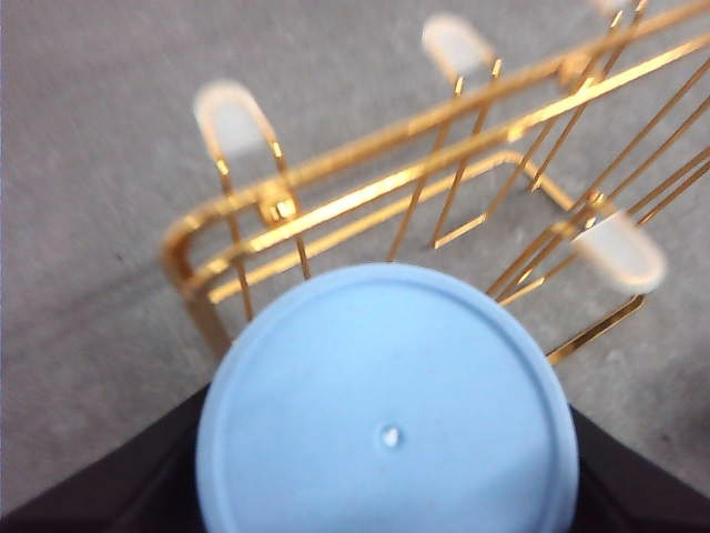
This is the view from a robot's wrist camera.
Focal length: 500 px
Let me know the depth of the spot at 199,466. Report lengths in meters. Roughly 0.071 m from the viewpoint.
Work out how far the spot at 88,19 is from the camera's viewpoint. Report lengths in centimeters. Around 36.8 cm.
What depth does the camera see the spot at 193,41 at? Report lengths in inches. 14.4 in from the camera.
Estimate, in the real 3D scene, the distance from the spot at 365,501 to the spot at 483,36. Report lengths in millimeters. Looks like 400 mm.
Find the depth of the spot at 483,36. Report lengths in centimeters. About 39.8 cm.
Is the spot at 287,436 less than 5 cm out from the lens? Nope.
